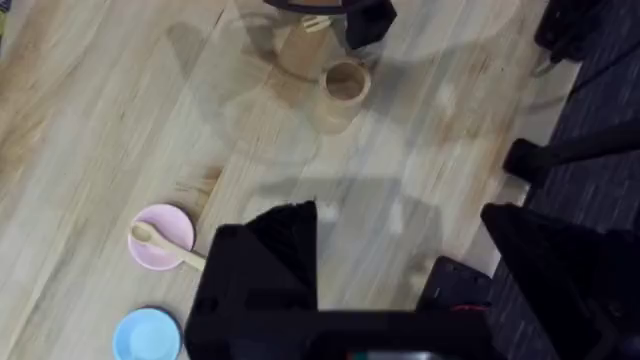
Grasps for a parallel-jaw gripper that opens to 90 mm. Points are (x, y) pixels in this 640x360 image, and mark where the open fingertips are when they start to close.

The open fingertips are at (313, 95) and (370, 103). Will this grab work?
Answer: Yes

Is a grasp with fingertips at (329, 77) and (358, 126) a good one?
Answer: No

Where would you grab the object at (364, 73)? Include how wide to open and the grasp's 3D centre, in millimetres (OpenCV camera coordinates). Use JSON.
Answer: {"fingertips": [[311, 83], [374, 97]], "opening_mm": 77, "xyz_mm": [31, -111, 434]}

